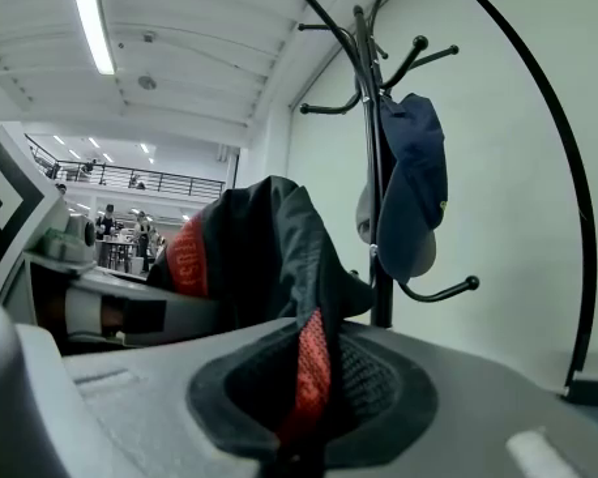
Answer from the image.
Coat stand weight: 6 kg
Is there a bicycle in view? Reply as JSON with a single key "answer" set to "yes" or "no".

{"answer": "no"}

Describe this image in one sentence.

A wide-angle wrist view shows a black and red fabric item held close to the camera, with a black coat stand holding caps by a pale wall and people in a large white hall behind.

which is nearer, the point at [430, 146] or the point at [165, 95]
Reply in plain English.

Of the point at [430, 146] and the point at [165, 95], the shallower in depth is the point at [430, 146].

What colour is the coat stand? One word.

Black

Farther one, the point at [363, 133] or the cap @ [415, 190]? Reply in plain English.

When the point at [363, 133] and the cap @ [415, 190] are compared by camera distance, the farther is the point at [363, 133].

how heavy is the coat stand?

The coat stand weighs 6 kg.

